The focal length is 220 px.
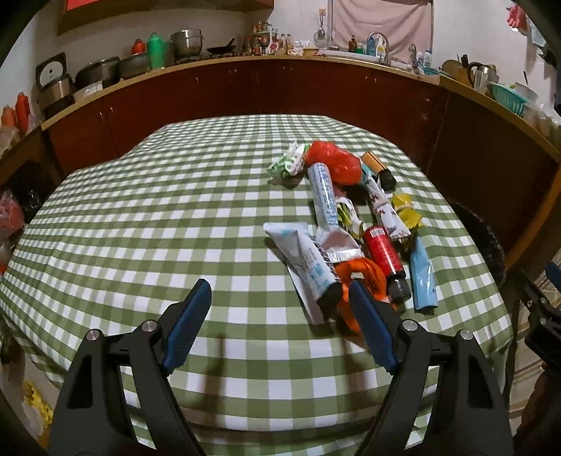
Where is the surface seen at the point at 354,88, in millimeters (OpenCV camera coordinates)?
(593, -1115, 1423)

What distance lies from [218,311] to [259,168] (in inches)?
8.24

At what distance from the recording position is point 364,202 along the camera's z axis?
0.242m

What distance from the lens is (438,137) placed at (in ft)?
1.712

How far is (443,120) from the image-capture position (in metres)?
0.477

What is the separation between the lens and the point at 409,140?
1.484 m

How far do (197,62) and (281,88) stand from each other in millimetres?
853

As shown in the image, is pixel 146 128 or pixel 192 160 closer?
pixel 192 160

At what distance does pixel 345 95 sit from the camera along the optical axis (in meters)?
1.499

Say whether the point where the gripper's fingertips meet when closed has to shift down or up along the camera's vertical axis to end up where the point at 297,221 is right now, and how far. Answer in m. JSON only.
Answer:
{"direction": "up", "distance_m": 0.040}

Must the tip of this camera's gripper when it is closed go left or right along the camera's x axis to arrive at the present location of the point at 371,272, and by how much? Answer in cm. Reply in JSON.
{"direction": "right", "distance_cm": 6.2}

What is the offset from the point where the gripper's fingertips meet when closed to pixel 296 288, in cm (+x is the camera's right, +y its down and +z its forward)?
(1.2, 1.5, 3.8)

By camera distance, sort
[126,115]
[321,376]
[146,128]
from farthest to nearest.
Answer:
1. [146,128]
2. [126,115]
3. [321,376]

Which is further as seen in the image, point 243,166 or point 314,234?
point 243,166

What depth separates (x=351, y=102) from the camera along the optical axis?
1515 millimetres

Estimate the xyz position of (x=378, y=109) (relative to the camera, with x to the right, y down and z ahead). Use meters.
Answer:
(0.794, -0.951, 1.443)

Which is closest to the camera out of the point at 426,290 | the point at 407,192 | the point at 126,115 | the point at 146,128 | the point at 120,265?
the point at 426,290

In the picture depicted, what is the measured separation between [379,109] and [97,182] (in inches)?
72.40

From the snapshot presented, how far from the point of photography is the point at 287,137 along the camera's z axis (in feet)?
1.265

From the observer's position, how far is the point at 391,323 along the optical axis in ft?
0.241

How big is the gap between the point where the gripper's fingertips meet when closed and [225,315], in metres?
0.056

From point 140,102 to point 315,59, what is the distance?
1.382 metres

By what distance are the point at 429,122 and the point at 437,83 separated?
248mm

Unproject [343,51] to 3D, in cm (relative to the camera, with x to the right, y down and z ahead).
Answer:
(65.1, -184.0, 164.8)

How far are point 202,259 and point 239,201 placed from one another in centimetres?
8.5

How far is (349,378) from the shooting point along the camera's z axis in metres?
0.112

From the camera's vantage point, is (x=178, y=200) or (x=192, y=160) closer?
(x=178, y=200)
